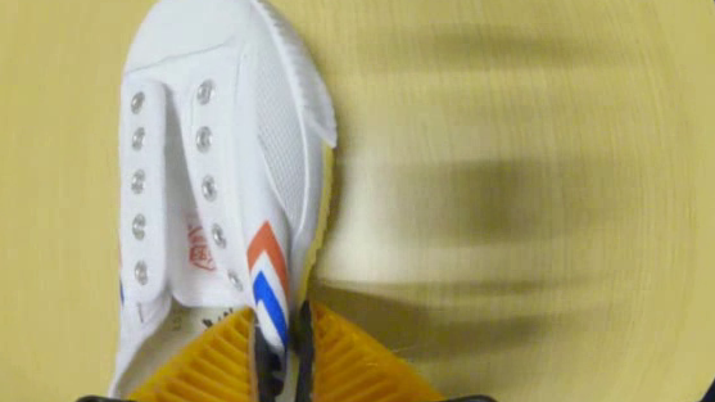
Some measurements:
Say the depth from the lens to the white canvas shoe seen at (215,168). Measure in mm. 134 mm
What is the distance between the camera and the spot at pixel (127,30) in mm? 198 mm
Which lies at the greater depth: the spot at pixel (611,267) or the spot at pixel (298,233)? the spot at pixel (611,267)
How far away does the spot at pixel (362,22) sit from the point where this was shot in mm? 184 mm
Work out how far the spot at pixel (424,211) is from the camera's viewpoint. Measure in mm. 179 mm
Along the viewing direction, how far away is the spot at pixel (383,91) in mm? 182 mm
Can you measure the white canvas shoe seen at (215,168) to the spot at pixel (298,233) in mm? 38 mm
